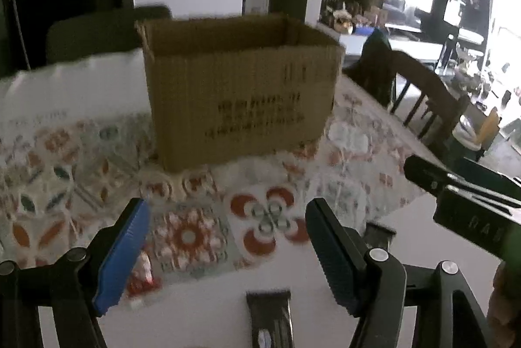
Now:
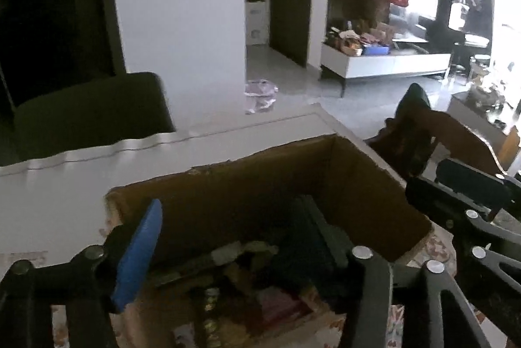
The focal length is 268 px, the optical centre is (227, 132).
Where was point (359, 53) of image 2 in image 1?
[350, 32]
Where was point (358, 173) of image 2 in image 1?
[301, 35]
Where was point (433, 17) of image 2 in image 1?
[428, 10]
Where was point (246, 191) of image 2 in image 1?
[226, 41]
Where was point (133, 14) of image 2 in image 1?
out of view
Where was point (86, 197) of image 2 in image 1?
[105, 80]
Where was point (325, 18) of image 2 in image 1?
out of view
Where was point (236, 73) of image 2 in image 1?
hidden
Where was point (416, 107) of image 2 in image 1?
[377, 47]
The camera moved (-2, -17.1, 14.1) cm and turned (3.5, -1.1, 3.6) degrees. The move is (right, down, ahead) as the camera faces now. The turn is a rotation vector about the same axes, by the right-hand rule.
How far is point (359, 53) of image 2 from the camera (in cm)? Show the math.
Match in image 1: (350, 32)
Lens distortion: too large to triangulate
Estimated depth ≈ 197.6 cm
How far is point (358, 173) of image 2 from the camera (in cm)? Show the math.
Match in image 1: (301, 35)
Lens distortion: too large to triangulate
Estimated depth ≈ 24.4 cm
